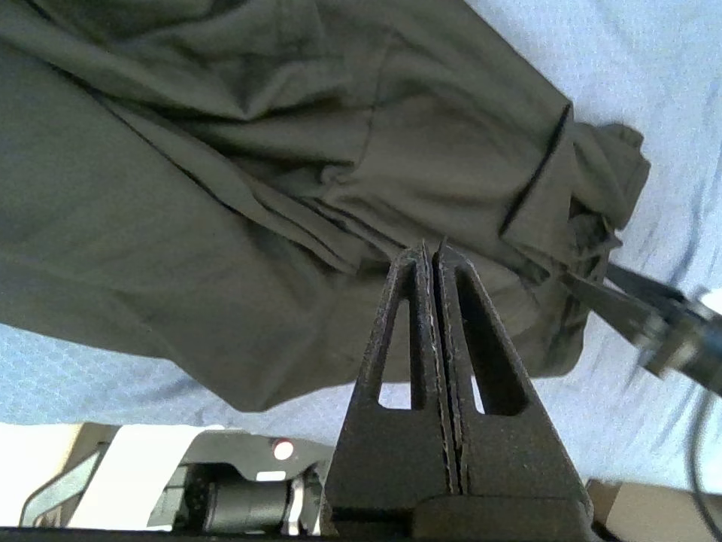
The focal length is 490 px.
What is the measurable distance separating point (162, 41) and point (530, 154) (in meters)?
0.230

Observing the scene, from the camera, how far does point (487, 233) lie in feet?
1.083

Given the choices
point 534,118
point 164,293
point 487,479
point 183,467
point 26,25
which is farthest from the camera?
point 183,467

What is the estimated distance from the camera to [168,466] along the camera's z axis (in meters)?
0.643

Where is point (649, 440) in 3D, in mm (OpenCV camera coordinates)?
(330, 193, 537)

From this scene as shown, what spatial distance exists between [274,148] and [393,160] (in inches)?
2.70

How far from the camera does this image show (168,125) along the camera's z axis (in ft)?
0.784

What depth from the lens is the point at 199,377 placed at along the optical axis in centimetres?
28.1

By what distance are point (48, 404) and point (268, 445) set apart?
47.7 cm

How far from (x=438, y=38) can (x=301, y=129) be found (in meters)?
0.104

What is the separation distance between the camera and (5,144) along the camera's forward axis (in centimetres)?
21.5

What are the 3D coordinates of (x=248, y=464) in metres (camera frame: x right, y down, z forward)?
(-0.160, 0.278, 0.713)

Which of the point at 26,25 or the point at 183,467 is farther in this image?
the point at 183,467

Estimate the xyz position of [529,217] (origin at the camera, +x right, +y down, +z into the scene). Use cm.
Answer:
(11.6, -3.7, 33.1)

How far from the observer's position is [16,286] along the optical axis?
0.772 feet

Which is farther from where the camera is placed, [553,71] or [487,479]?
[553,71]

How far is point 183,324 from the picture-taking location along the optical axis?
0.885ft

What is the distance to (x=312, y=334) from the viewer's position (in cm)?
30.0

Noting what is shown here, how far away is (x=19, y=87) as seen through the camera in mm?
212

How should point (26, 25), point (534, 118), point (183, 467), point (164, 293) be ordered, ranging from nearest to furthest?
point (26, 25)
point (164, 293)
point (534, 118)
point (183, 467)

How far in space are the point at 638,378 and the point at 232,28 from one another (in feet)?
1.589

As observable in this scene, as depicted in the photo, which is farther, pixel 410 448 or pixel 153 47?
pixel 153 47

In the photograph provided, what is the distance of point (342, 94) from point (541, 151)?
0.147 meters
